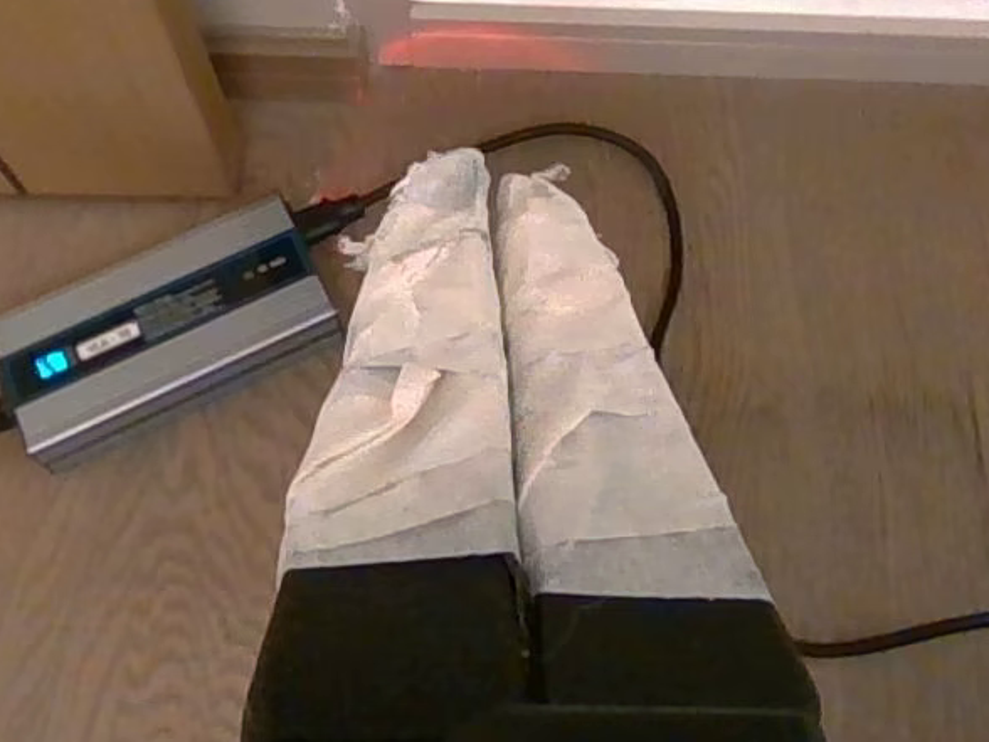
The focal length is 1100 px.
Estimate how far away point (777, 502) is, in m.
0.720
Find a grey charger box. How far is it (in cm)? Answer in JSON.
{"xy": [197, 313], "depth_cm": 75.4}
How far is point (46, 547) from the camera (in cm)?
75.0
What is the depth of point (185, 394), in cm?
75.6
